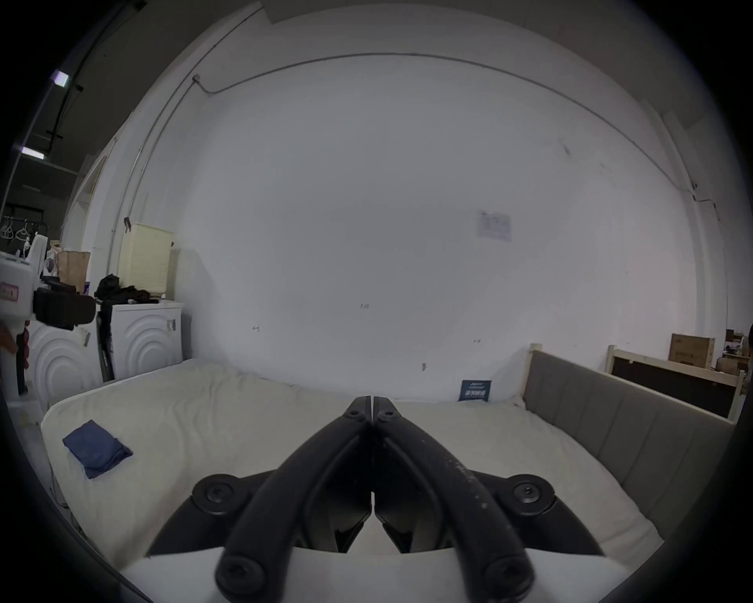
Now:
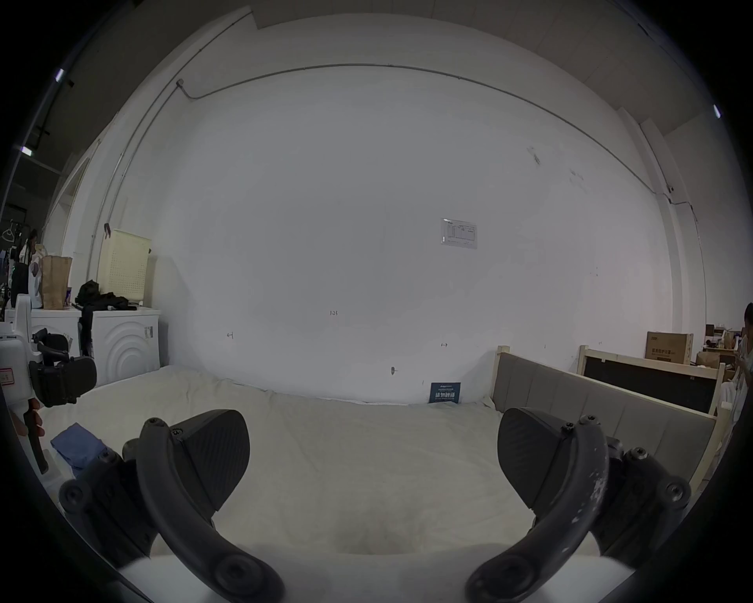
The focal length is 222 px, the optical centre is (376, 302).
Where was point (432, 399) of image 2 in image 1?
[462, 397]
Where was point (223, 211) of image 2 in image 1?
[247, 203]
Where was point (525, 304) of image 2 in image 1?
[557, 300]
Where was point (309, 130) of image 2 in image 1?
[334, 120]
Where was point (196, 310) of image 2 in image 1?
[220, 303]
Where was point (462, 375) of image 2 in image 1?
[493, 373]
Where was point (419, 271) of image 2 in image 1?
[452, 265]
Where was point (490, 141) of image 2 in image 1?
[519, 132]
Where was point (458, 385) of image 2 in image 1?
[488, 383]
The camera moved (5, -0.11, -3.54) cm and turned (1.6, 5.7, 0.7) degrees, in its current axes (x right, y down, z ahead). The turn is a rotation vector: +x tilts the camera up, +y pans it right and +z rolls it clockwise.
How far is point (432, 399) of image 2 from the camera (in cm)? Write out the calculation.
In image 1: (462, 397)
Lens distortion: too large to triangulate
Estimated depth ≈ 116.0 cm
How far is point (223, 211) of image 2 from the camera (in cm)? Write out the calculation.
In image 1: (247, 203)
Lens distortion: too large to triangulate
Estimated depth ≈ 117.6 cm
